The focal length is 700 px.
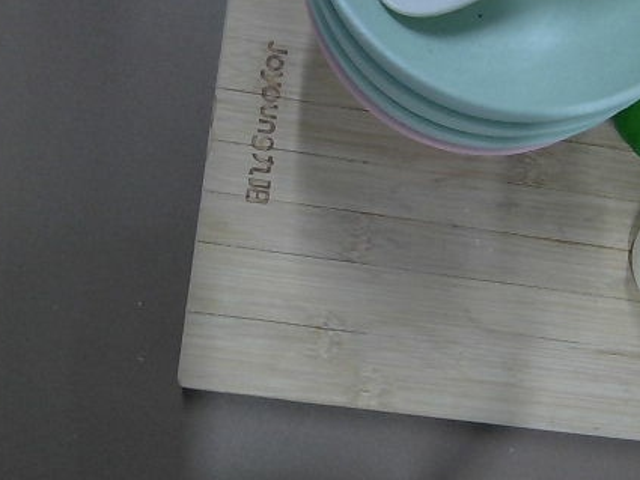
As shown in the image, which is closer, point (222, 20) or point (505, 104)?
point (505, 104)

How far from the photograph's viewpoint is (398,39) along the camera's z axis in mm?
241

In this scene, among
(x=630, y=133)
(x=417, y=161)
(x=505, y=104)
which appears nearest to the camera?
(x=505, y=104)

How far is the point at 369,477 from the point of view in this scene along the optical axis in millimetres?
323

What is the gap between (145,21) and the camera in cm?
32.2

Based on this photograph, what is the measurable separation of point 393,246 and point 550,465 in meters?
0.131

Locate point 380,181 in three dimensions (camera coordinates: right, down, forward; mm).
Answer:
(27, -26, 306)

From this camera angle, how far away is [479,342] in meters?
0.307

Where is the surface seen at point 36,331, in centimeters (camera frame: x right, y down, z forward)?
(-12.7, 4.1, 32.2)

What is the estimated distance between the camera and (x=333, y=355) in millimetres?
307

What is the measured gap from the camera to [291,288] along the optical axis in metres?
0.306

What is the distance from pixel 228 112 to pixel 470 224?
0.385 ft

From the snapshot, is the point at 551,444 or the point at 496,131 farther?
the point at 551,444

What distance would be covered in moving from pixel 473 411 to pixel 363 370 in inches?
2.09

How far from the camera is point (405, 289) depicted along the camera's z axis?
30.7 cm

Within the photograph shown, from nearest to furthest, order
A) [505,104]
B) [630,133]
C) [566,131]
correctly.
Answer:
[505,104]
[566,131]
[630,133]

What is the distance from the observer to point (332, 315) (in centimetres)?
30.7

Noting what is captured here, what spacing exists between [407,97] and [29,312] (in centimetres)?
20.6

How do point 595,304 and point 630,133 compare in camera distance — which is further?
point 595,304

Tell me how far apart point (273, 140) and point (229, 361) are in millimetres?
98

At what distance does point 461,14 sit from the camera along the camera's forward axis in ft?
0.820

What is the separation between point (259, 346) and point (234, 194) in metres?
0.067

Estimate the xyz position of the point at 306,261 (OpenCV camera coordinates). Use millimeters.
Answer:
(-6, 9, 306)
